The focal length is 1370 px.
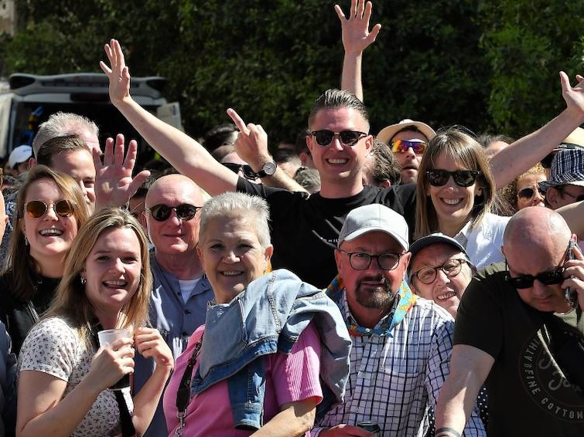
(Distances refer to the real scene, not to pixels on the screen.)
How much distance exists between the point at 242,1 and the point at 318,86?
1625 millimetres

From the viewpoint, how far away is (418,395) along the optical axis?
4.68 m

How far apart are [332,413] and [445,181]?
1448 mm

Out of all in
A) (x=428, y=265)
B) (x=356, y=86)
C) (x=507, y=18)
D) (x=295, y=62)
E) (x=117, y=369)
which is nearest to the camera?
(x=117, y=369)

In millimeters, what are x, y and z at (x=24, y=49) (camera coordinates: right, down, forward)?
(-5054, -3204, 26183)

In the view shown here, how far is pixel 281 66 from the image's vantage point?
17.5m

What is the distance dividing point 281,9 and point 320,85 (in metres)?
1.04

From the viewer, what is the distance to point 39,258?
525cm

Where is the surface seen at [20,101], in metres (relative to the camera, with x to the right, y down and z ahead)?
(-3.44, -1.48, 17.52)

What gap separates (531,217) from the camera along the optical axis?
14.7 feet

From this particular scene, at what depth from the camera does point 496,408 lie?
4593 millimetres

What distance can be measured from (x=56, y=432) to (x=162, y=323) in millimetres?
942

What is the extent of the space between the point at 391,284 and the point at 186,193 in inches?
48.3

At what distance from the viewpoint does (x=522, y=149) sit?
6078 millimetres

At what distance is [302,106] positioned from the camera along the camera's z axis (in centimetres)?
1691

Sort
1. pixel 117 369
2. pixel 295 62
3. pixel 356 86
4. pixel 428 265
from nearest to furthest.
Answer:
pixel 117 369 → pixel 428 265 → pixel 356 86 → pixel 295 62

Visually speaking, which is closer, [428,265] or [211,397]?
[211,397]

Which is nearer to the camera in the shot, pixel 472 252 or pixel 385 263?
pixel 385 263

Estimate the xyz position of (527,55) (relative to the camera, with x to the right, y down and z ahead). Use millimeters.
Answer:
(2134, -1477, 12470)

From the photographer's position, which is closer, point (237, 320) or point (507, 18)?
point (237, 320)

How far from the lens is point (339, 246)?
4.79m

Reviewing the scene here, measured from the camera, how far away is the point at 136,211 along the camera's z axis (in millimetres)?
7392

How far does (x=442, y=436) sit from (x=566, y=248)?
0.73 metres
